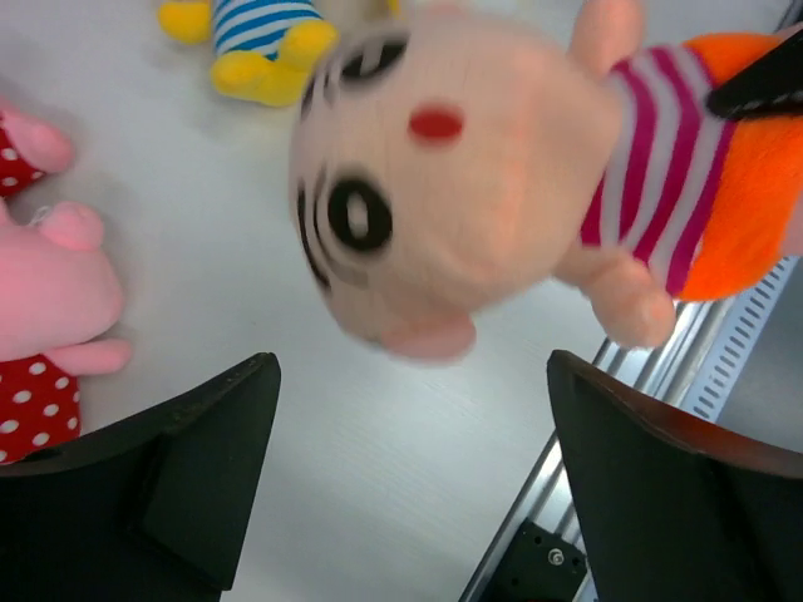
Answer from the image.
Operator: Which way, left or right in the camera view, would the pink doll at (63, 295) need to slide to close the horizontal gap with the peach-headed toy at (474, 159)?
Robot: right
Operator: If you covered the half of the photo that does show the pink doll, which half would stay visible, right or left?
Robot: right
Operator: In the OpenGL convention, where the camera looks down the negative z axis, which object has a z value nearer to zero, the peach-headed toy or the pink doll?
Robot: the peach-headed toy
